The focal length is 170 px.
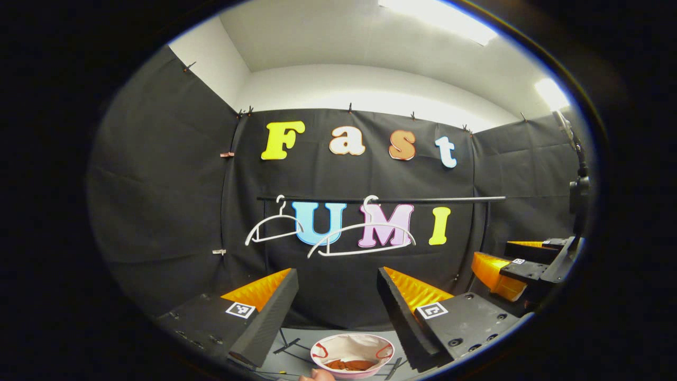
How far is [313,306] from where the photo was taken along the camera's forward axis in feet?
3.062

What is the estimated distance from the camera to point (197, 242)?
0.733 meters

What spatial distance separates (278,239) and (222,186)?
594 mm

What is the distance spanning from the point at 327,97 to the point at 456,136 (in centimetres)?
112.6

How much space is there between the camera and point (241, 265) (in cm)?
97.2

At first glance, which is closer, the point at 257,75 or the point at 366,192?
the point at 366,192

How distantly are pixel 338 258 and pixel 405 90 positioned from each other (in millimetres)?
1757

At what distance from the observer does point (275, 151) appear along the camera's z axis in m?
1.022

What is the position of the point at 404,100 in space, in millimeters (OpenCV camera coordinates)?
(625, -997, 1253)

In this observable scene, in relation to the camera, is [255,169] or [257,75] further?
[257,75]

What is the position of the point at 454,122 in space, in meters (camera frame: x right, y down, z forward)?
(0.926, -0.650, 0.985)

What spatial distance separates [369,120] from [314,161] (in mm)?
484

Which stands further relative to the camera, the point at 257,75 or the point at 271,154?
the point at 257,75

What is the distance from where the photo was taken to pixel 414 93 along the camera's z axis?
1.252m

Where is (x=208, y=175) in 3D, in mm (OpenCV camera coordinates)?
(-841, -139, 858)

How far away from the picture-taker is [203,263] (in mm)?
745

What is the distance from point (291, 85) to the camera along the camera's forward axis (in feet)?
4.369

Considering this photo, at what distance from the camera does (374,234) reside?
37.28 inches

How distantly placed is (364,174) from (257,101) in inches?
53.42

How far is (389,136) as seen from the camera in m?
0.986

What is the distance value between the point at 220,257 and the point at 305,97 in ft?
5.453
